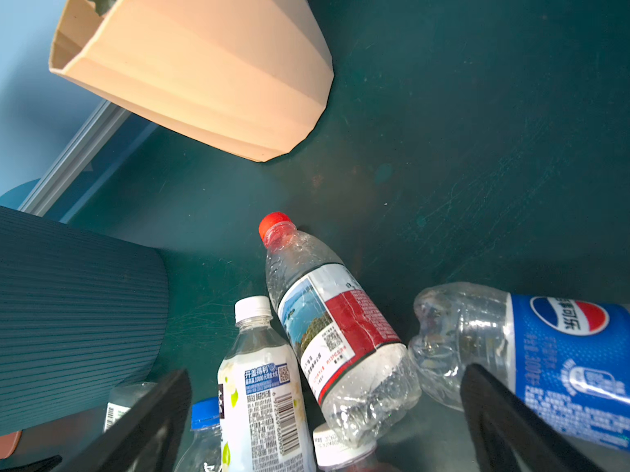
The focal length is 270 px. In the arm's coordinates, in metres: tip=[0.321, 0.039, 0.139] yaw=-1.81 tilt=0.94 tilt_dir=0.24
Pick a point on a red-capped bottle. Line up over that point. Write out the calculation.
Red-capped bottle: pixel (350, 351)
Where the gripper would land: (378, 364)
Gap right in the image ≈ -0.013 m
Gap up in the image ≈ 0.006 m
Image right, in the arm's axes = (cos(yaw), sin(yaw)) = (cos(-1.81), sin(-1.81)) = (-0.237, -0.972)
Image up, in the arm's axes = (-sin(yaw), cos(yaw)) = (0.972, -0.237)
Move = gap right × image right + gap up × image up = -0.013 × (-0.237, -0.972) + 0.006 × (0.972, -0.237) = (0.009, 0.011) m
Target = tip + move = (0.321, 0.039) + (0.009, 0.011) = (0.330, 0.050) m
Length of the move = √(0.009² + 0.011²) = 0.014 m
Lined up already (within 0.02 m)? 0.014 < 0.02, so yes
